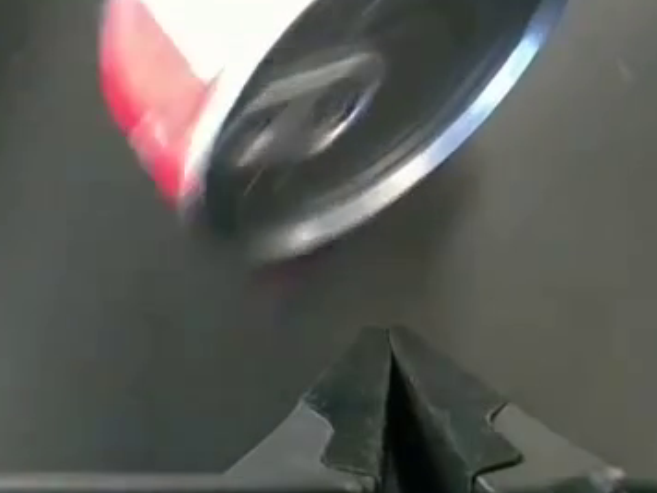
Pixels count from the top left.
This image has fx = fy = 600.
Which object has the greater depth, the spot at 600,98 or the spot at 109,466?
Answer: The spot at 600,98.
In this image, is the spot at 152,366 over 20 cm away from the camera? (yes/no)
Answer: No.
distance from camera to the spot at 226,318, in centimetres?
Answer: 14.4 cm.
Please give distance of the spot at 71,314 from the spot at 109,466. Answer in centimetres.
Answer: 3.7 cm.
How far back from the lens is the spot at 530,104, in centimetres?
Answer: 16.3 cm.
Camera-to-spot at 486,351 range, in centimetres?
Answer: 14.1 cm.
The spot at 486,351 and the spot at 530,104: distance, in centimetres?
Answer: 7.0 cm.
What's the distance from my viewpoint to the spot at 71,314, in centimetres?
Answer: 14.5 cm.
